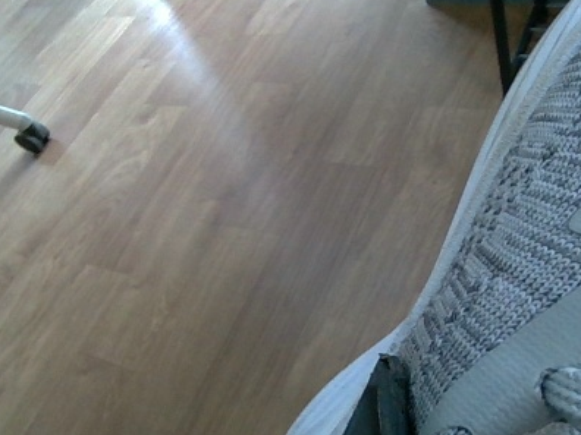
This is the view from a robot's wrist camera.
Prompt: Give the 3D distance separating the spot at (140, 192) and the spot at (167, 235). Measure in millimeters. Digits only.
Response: 133

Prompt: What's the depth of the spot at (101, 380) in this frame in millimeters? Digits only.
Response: 817

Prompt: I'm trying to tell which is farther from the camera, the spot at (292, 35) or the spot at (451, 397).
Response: spot at (292, 35)

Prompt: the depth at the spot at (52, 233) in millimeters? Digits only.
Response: 1058

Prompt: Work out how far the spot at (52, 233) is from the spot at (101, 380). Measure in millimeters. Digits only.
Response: 344

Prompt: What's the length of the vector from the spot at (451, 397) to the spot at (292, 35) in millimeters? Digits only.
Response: 1142

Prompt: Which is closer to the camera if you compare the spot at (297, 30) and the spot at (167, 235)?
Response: spot at (167, 235)

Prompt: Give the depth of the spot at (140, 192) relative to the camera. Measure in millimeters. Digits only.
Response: 1030

